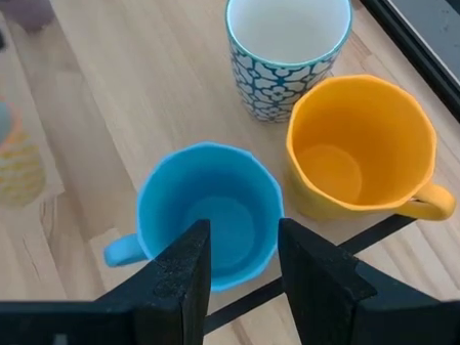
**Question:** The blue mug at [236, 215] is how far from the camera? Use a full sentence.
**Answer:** The blue mug at [236, 215] is at a depth of 11.2 inches.

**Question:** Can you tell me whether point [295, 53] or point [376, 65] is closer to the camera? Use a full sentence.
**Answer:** Of point [376, 65] and point [295, 53], the one nearer the lens is point [295, 53].

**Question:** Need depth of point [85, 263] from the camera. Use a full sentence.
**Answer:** Judging by eye, point [85, 263] is 16.8 inches from the camera.

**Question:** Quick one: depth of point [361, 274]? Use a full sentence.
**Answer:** The estimated depth of point [361, 274] from the camera is 2.7 inches.

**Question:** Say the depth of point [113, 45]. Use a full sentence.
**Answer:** The camera's distance to point [113, 45] comes out to 13.8 inches.

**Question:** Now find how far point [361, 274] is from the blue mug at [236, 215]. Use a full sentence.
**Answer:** The segment joining the blue mug at [236, 215] and point [361, 274] has a length of 8.6 inches.

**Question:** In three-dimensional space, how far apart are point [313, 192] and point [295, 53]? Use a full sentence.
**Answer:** The vector from point [313, 192] to point [295, 53] has a length of 3.7 inches.

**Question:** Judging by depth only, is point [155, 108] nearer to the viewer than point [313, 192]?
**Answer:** No

